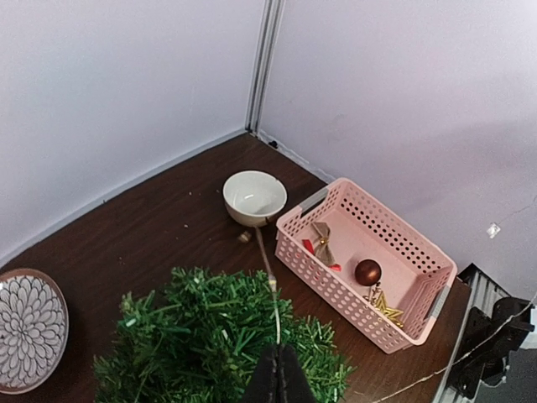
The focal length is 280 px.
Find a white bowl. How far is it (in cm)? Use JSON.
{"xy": [254, 195], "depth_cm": 55.7}
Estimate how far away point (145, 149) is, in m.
0.568
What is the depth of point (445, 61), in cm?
41.4
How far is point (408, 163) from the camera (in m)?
0.574
